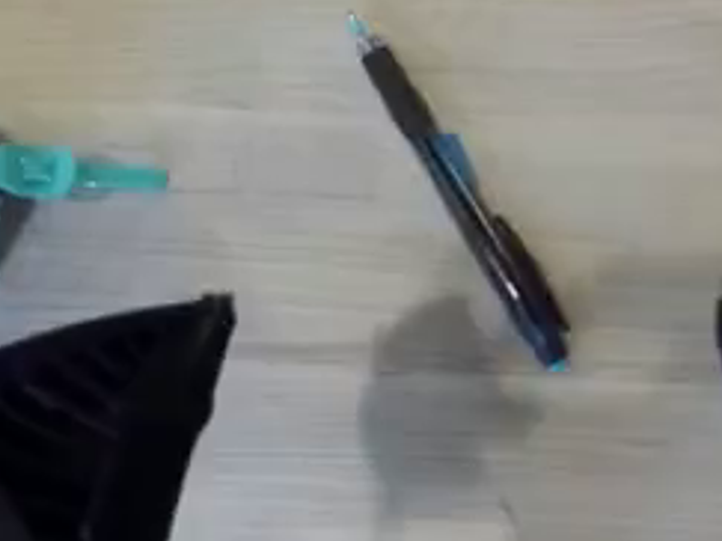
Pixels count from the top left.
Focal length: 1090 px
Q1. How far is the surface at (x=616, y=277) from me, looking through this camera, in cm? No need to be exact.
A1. 37 cm

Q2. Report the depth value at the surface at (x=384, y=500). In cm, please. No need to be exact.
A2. 38 cm

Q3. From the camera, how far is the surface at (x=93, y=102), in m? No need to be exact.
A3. 0.41 m

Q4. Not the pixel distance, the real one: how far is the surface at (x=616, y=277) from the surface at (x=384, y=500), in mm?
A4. 112 mm

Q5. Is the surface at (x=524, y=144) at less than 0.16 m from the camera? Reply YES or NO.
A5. NO

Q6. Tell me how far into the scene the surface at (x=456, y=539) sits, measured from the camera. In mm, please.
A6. 379 mm

